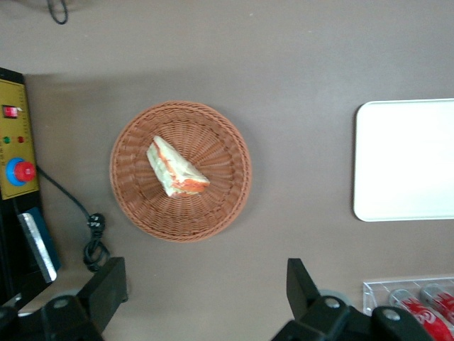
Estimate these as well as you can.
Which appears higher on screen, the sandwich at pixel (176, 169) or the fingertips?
the sandwich at pixel (176, 169)
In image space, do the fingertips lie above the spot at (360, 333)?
yes
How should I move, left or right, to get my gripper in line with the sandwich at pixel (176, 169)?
left
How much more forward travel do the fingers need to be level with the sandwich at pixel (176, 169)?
36.8 centimeters
